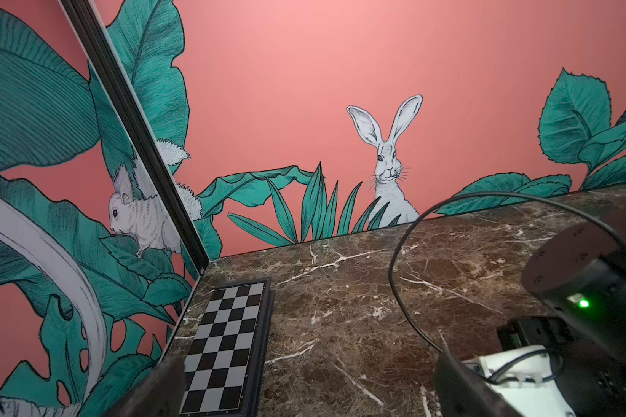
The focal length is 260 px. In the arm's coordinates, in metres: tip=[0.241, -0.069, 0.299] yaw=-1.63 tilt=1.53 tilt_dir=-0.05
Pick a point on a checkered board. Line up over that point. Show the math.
Checkered board: at (225, 347)
Spot straight below the gripper: below the image
Error right in the image: about -0.177 m
Error up in the image: about 0.217 m
Image right, in the arm's axes = (cos(yaw), sin(yaw)) = (cos(-1.63), sin(-1.63)) = (-0.059, -0.998)
Image up, in the arm's axes = (-sin(yaw), cos(yaw)) = (0.998, -0.059)
Move = error right * image right + error up * image up = -0.177 * (-0.059, -0.998) + 0.217 * (0.998, -0.059) = (0.227, 0.164) m
New position = tip + move = (0.241, -0.069) + (0.227, 0.164) = (0.468, 0.095) m
Distance to move = sqrt(0.227^2 + 0.164^2) = 0.280 m
Lined up already (within 0.02 m)? 0.280 >= 0.02, so no
